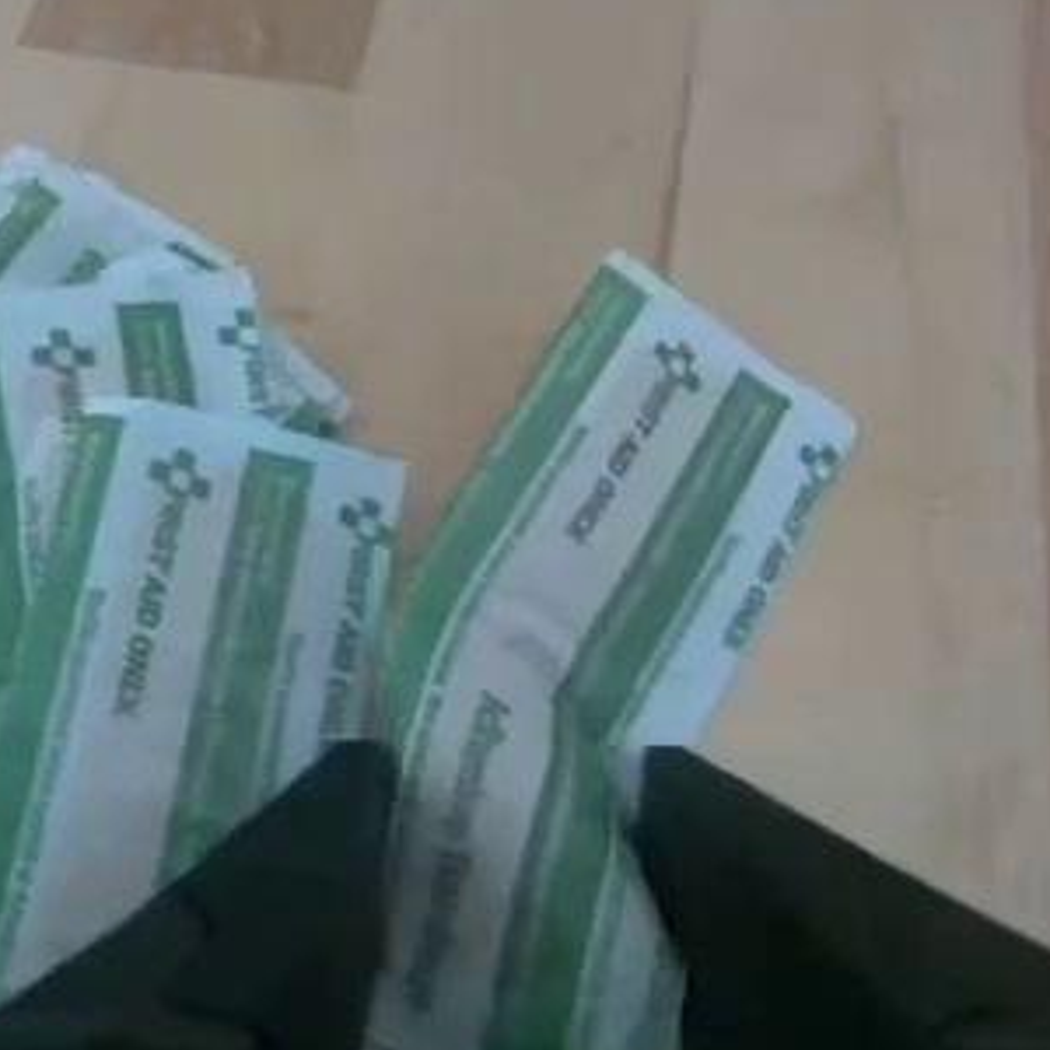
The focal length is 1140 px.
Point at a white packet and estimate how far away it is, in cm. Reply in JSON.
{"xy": [593, 586], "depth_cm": 10.2}
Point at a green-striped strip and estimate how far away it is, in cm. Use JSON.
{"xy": [579, 806], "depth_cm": 9.6}
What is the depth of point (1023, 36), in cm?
13.6
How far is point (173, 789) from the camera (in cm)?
9.1
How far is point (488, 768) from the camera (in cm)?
9.6
